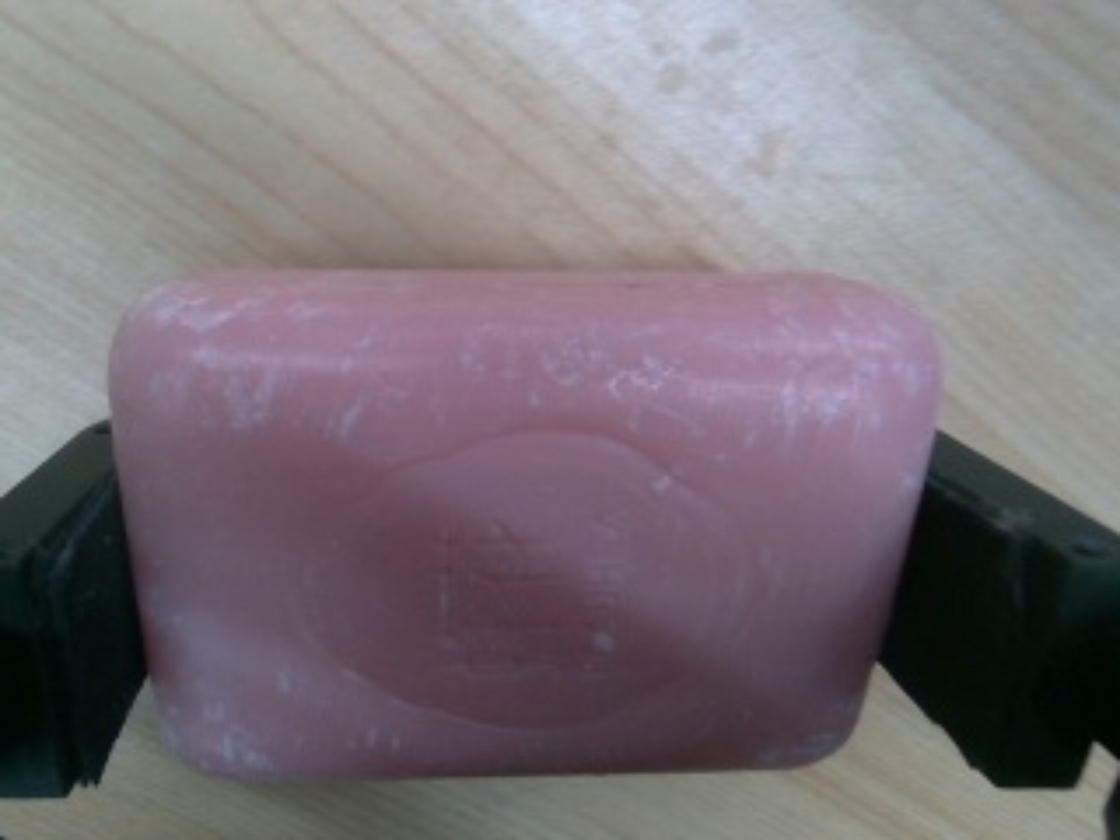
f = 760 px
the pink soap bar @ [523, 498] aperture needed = 0.048 m.
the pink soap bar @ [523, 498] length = 0.071 m.
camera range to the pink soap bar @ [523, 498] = 0.064 m.
